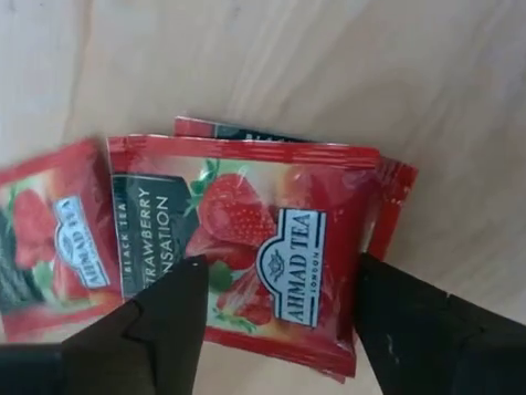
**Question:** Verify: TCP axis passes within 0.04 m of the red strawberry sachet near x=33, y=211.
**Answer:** Nope

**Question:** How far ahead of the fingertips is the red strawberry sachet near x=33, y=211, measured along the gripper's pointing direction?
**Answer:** About 0.7 in along the axis.

